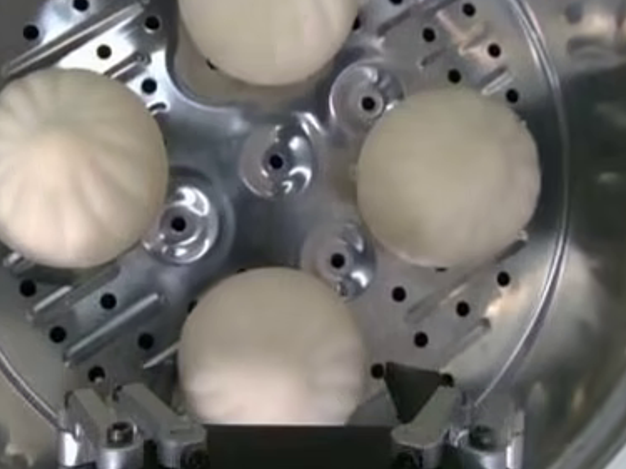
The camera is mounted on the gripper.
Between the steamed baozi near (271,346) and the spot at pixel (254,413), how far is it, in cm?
Approximately 3.0 centimeters
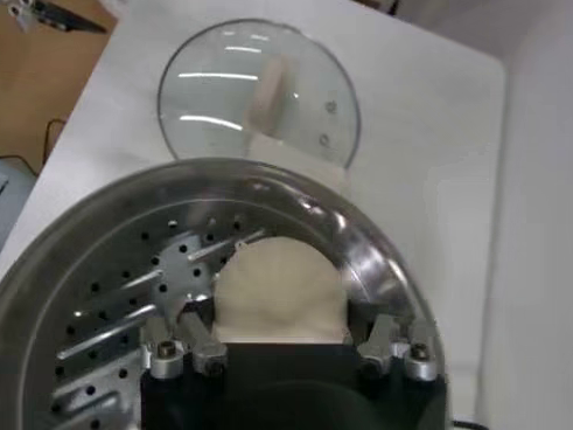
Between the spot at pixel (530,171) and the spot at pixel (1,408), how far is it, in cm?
Approximately 63.3 centimeters
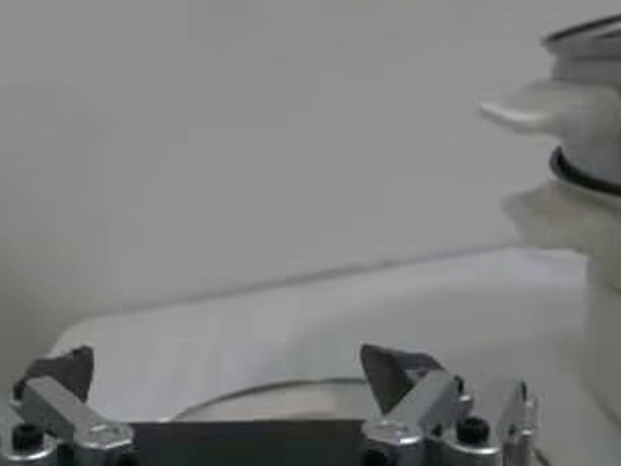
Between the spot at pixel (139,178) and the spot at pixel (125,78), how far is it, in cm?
Approximately 10.7 centimeters
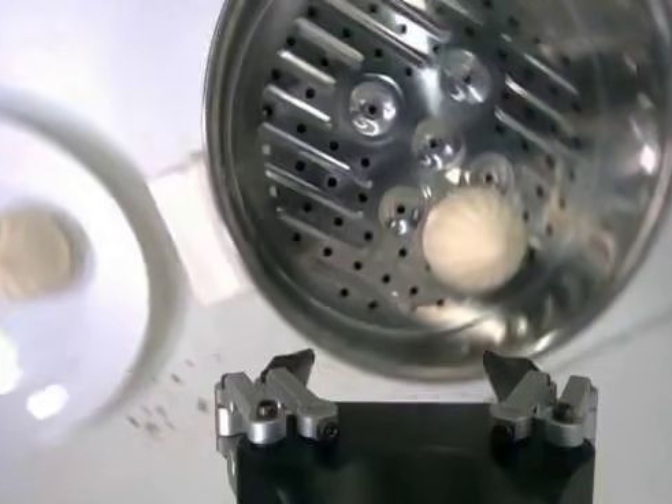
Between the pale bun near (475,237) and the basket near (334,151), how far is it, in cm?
Approximately 11.4 centimeters
